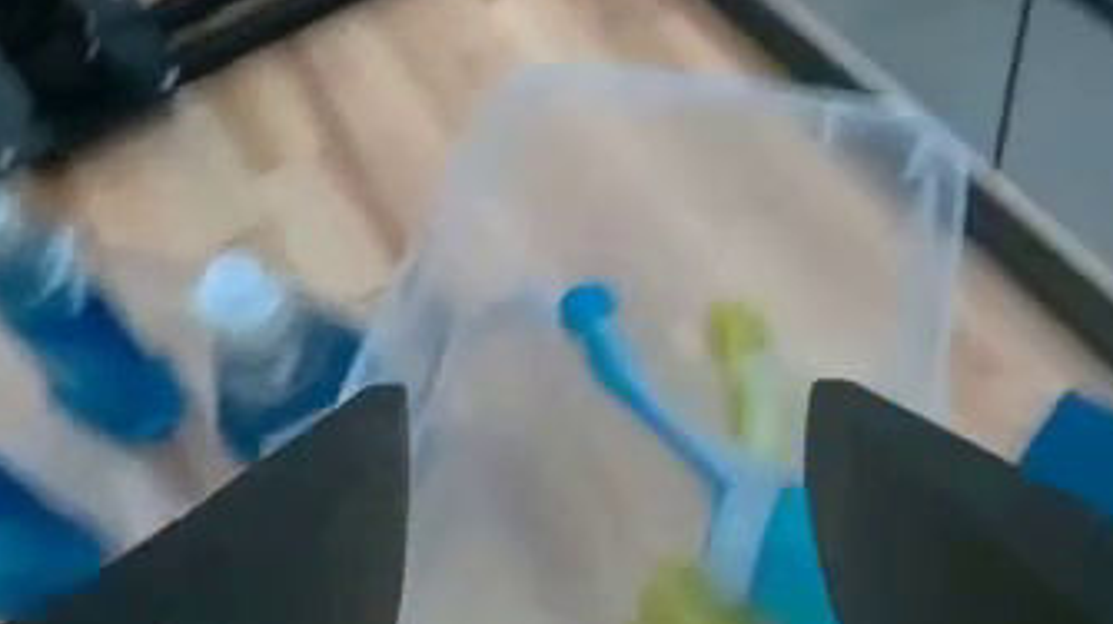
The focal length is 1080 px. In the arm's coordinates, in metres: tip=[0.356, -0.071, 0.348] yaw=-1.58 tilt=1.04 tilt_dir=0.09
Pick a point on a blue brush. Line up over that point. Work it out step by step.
Blue brush: at (759, 549)
Where the gripper would land: below the picture
Offset right in the picture ≈ 0.025 m
Offset up in the picture ≈ 0.067 m
Picture right, in the arm's axes = (cos(yaw), sin(yaw)) = (cos(-1.58), sin(-1.58)) = (-0.009, -1.000)
Picture up, in the arm's axes = (-sin(yaw), cos(yaw)) = (1.000, -0.009)
Move = offset right · picture right + offset up · picture up = 0.025 · (-0.009, -1.000) + 0.067 · (1.000, -0.009) = (0.067, -0.026) m
New position = tip + move = (0.356, -0.071) + (0.067, -0.026) = (0.423, -0.097) m
Distance to move = √(0.067² + (-0.026)²) = 0.072 m
Already lined up (within 0.02 m)? 0.072 ≥ 0.02, so no
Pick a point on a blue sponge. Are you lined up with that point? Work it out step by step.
Blue sponge: at (1098, 456)
Where the gripper would land: below the picture
Offset right in the picture ≈ 0.183 m
Offset up in the picture ≈ 0.160 m
Picture right, in the arm's axes = (cos(yaw), sin(yaw)) = (cos(-1.58), sin(-1.58)) = (-0.009, -1.000)
Picture up, in the arm's axes = (-sin(yaw), cos(yaw)) = (1.000, -0.009)
Move = offset right · picture right + offset up · picture up = 0.183 · (-0.009, -1.000) + 0.160 · (1.000, -0.009) = (0.158, -0.184) m
New position = tip + move = (0.356, -0.071) + (0.158, -0.184) = (0.514, -0.255) m
Distance to move = √(0.158² + (-0.184)²) = 0.243 m
Lined up (within 0.02 m)? 0.243 ≥ 0.02, so no
